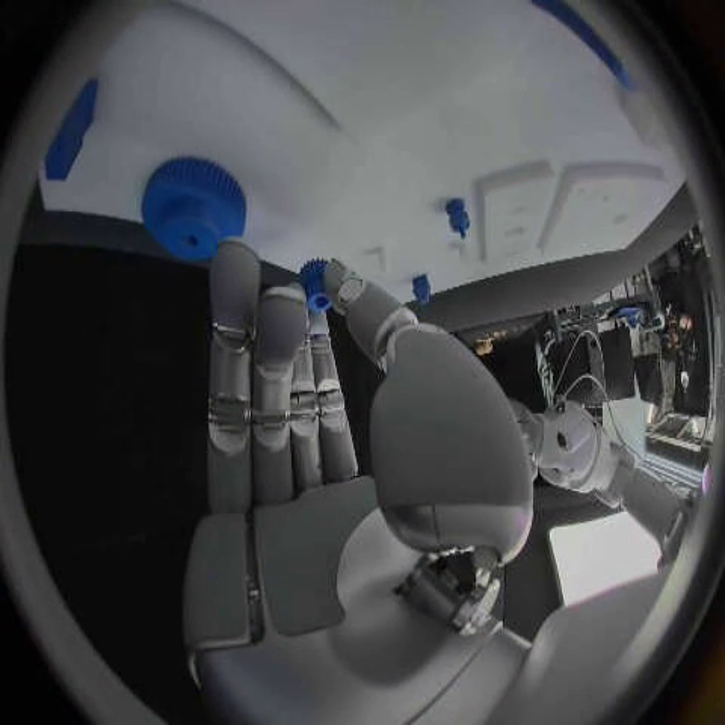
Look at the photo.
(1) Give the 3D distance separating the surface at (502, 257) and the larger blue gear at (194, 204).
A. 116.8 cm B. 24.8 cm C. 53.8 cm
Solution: B.
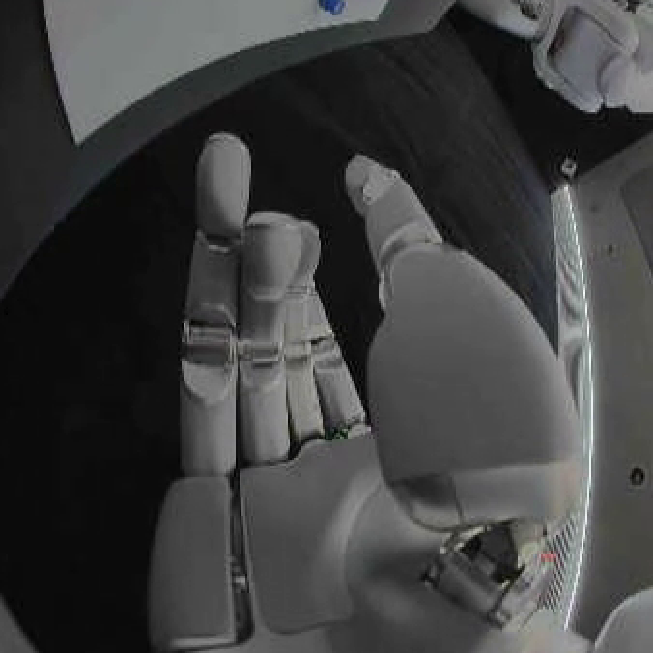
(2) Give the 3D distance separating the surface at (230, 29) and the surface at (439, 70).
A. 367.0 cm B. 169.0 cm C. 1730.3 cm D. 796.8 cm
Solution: B.
